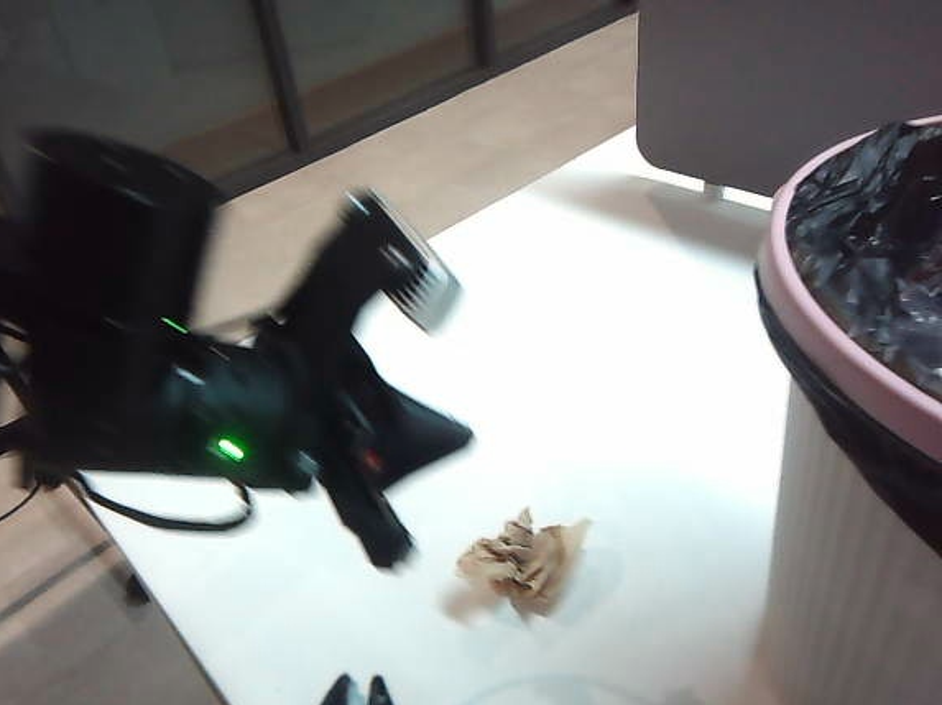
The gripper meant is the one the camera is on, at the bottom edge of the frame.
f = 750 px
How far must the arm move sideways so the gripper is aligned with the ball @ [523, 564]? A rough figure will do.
For the ball @ [523, 564]: 6 cm to the right.
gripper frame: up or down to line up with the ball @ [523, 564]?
In the tool frame, the vertical direction toward the ball @ [523, 564] is down.
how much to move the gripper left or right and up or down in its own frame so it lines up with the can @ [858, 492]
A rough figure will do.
In the gripper's own frame, pointing the fingers straight at the can @ [858, 492] calls for a shift of 16 cm to the right and 8 cm down.
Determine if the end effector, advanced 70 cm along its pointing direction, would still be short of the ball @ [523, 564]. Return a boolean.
false
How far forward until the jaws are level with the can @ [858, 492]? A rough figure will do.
14 cm.
